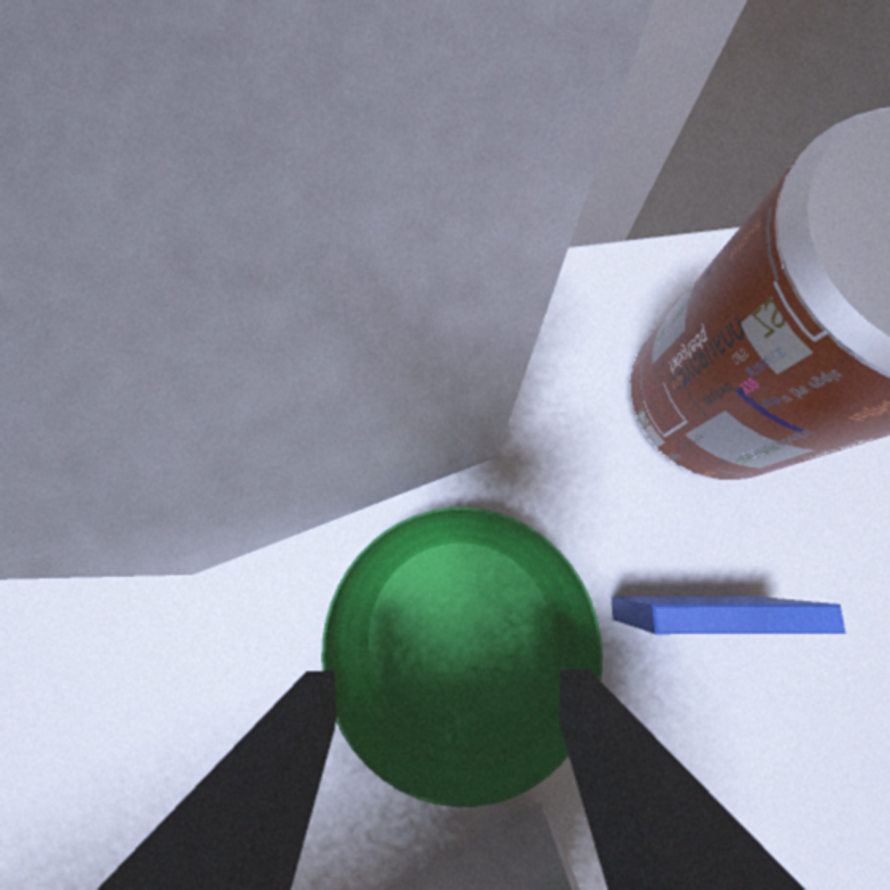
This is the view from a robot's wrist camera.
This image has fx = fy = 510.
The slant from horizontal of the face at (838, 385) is 90°.
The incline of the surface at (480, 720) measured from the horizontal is 0°.
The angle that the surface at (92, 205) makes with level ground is 90°.
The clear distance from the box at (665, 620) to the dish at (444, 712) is 1.3 centimetres.
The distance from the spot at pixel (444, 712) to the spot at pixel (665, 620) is 8.6 centimetres.
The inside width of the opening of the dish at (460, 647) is 8.9 centimetres.
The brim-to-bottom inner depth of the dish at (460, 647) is 2.6 centimetres.
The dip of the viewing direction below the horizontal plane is 76°.
